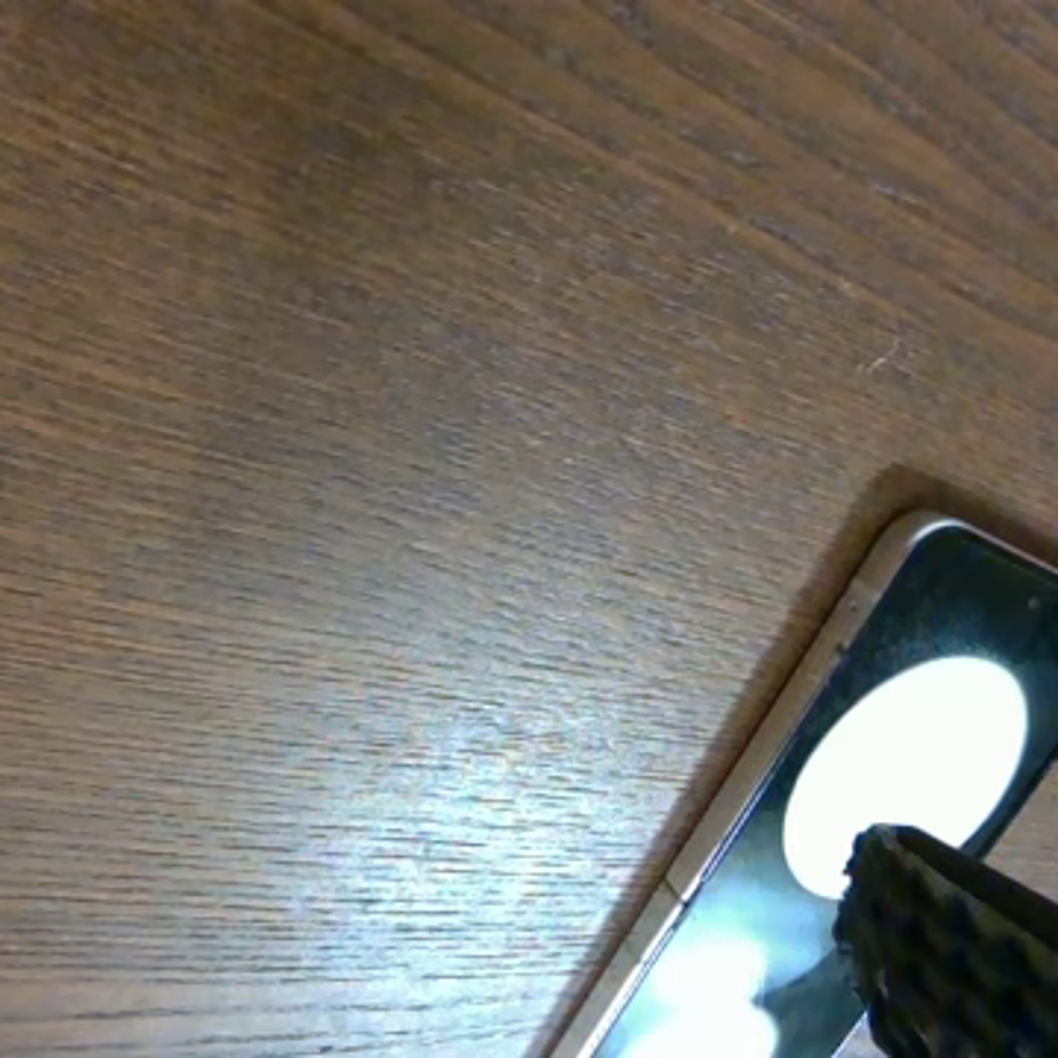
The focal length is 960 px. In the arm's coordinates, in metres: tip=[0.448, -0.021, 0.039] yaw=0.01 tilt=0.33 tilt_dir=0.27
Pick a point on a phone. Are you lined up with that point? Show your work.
Phone: at (965, 659)
Spot straight below the gripper: (308, 640)
Offset right in the image ~ 0.123 m
Offset up in the image ~ -0.020 m
Image right, in the arm's axes = (cos(yaw), sin(yaw)) = (cos(0.01), sin(0.01)) = (1.000, 0.010)
Image up, in the arm's axes = (-sin(yaw), cos(yaw)) = (-0.010, 1.000)
Move = offset right * image right + offset up * image up = 0.123 * (1.000, 0.010) + (-0.020) * (-0.010, 1.000) = (0.123, -0.019) m
Target = tip + move = (0.448, -0.021) + (0.123, -0.019) = (0.571, -0.040) m
Distance to move = sqrt(0.123**2 + (-0.019)**2) = 0.124 m
Lined up (within 0.02 m)? 0.124 >= 0.02, so no
